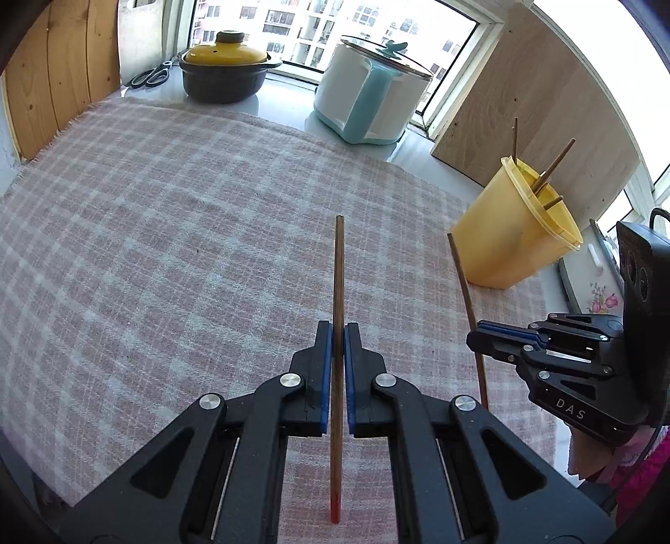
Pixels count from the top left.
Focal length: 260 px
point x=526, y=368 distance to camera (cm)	11.5
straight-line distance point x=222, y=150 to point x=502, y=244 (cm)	34.7
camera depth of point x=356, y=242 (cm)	27.1
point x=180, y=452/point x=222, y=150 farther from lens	point x=222, y=150
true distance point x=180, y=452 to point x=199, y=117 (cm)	40.7
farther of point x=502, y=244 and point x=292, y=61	point x=292, y=61
